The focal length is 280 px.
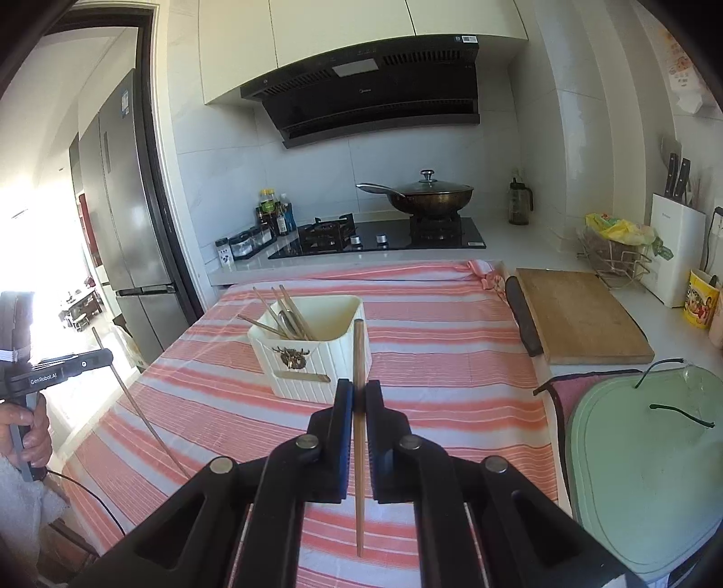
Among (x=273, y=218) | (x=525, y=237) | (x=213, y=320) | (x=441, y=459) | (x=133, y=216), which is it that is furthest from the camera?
(x=273, y=218)

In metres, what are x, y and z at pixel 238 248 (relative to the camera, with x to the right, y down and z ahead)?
(-0.472, -0.255, 1.025)

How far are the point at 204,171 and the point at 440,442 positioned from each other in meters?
1.175

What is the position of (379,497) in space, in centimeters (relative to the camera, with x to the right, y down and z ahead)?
(0.6, 5.2, 6.6)

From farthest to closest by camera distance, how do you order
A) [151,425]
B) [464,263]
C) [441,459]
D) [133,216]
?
[133,216]
[464,263]
[151,425]
[441,459]

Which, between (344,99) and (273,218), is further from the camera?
(273,218)

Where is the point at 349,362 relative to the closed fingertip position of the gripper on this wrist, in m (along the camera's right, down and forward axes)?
(-0.011, 0.032, 0.248)

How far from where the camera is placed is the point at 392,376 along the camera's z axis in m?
0.443

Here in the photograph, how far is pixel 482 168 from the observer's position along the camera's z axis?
39.47 inches

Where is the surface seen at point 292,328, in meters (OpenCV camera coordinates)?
(-0.107, 0.026, 0.455)

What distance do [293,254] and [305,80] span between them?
2.294ft

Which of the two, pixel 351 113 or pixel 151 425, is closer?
pixel 151 425

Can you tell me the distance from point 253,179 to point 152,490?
132.8 cm

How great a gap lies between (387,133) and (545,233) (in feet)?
2.578

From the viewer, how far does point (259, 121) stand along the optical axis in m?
1.134

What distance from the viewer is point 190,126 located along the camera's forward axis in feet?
2.490

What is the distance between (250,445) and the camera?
358 mm

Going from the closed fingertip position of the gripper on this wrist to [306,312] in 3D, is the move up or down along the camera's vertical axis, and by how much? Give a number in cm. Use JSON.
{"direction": "up", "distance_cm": 3.7}

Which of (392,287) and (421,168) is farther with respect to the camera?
(421,168)

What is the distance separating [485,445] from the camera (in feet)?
0.975

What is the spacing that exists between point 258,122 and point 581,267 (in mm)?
1527

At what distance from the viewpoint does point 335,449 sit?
75 millimetres

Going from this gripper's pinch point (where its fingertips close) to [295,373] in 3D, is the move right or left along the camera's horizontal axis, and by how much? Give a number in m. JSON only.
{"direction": "left", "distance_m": 0.090}

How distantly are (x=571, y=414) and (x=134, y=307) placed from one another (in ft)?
5.967

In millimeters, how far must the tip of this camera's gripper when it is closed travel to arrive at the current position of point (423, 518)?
81

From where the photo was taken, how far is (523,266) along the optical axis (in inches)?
23.98

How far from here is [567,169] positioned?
534 millimetres
